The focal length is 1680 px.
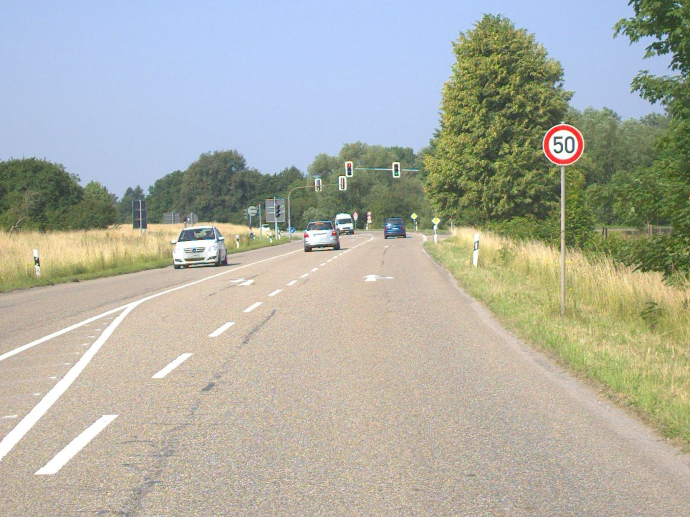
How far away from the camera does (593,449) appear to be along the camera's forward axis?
11.3 metres

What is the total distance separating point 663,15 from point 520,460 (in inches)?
554

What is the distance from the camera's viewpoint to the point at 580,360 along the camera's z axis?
1745cm

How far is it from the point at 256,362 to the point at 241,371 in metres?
1.22

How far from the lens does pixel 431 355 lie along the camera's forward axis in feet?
62.5

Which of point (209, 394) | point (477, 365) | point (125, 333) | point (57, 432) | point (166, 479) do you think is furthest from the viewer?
point (125, 333)

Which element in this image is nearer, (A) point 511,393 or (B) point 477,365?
(A) point 511,393

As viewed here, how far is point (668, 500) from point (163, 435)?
4.00 metres

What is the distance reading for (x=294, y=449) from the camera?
36.8 feet

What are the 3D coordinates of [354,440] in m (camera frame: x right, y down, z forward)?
(0.06, 1.25, 11.63)

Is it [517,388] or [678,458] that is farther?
[517,388]

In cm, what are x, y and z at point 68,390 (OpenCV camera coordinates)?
(-248, 118, 1505)

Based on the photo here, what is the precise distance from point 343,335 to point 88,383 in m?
6.73

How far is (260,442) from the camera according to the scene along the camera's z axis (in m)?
11.6

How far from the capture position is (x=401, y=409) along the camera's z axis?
1358cm

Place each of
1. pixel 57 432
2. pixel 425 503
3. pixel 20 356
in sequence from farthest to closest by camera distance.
pixel 20 356 → pixel 57 432 → pixel 425 503

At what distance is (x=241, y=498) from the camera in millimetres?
9264

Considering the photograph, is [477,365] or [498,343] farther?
[498,343]

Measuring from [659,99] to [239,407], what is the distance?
11.6 m

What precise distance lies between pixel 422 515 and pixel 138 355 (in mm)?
10753

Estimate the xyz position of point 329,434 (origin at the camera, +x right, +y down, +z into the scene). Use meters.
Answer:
(-0.11, 1.24, 11.93)

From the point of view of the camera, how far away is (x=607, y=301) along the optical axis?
29.7 meters

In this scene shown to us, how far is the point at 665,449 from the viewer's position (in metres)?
11.3
